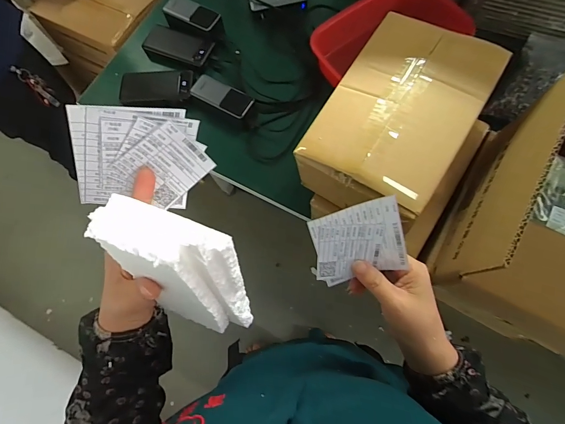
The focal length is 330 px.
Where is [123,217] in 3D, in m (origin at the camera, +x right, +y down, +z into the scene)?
(-0.107, 0.004, 0.219)

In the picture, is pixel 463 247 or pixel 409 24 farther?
pixel 409 24

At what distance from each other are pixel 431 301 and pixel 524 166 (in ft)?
0.566

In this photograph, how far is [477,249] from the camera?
0.342 meters

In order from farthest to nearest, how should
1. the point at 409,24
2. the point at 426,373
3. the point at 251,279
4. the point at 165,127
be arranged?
1. the point at 251,279
2. the point at 409,24
3. the point at 426,373
4. the point at 165,127

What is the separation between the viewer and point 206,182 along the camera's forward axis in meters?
1.447

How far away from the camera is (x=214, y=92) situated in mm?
660

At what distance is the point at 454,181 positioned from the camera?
1.677ft

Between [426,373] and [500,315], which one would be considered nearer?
[426,373]

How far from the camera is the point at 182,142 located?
0.873 ft

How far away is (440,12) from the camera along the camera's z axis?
67.6 centimetres

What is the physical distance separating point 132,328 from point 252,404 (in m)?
0.132

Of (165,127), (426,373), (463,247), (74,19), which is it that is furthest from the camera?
(74,19)

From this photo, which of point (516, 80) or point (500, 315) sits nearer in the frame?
point (500, 315)

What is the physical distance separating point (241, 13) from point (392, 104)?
565 millimetres

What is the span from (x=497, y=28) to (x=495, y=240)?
0.634 m

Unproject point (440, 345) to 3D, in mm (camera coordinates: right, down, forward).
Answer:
(148, 125, 307)

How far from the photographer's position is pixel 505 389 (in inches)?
51.01

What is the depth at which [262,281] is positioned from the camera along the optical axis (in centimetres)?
140.1

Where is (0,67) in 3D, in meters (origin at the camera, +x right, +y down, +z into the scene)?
(-0.668, -0.342, 0.778)

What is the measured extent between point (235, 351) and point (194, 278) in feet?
1.570

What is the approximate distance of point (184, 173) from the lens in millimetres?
282

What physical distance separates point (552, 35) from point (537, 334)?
2.080 feet
